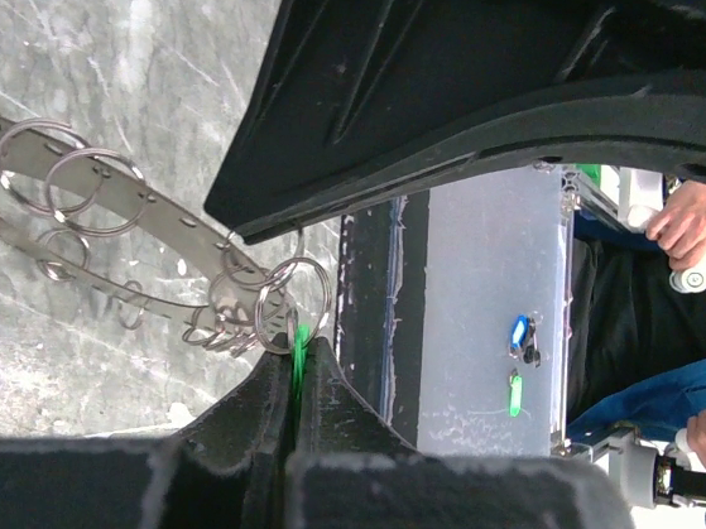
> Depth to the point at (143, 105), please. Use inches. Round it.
11
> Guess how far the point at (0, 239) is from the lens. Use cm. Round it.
21
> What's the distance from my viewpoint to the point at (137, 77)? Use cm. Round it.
27
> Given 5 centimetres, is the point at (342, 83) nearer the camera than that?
nope
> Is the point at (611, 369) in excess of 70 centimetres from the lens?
yep
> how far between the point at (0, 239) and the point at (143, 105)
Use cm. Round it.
10
